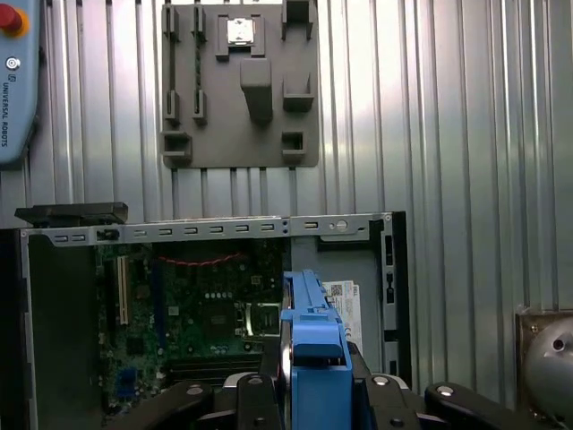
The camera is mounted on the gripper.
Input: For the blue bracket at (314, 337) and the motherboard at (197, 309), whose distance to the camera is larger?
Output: The motherboard
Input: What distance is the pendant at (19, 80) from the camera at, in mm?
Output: 435 millimetres
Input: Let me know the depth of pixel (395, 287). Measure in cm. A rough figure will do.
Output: 31 centimetres
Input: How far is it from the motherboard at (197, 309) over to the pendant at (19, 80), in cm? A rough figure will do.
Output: 36 centimetres
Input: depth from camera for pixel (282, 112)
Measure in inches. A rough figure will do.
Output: 18 inches
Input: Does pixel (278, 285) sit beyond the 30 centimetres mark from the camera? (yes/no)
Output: Yes
